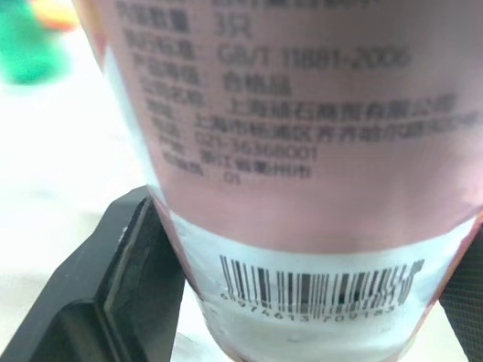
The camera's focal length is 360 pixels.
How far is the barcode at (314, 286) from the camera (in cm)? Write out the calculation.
Actual span ≈ 3.0 cm
Edge pixels: (227, 285), (410, 289)
Span in pixels = √((410 - 227)² + (289 - 285)²) = 183 px
Depth = focal length · actual span / span in pixels = 360 · 3.0 / 183 = 5.9 cm
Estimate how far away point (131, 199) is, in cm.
7.0
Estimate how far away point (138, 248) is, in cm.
6.1
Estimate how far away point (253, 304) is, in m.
0.060
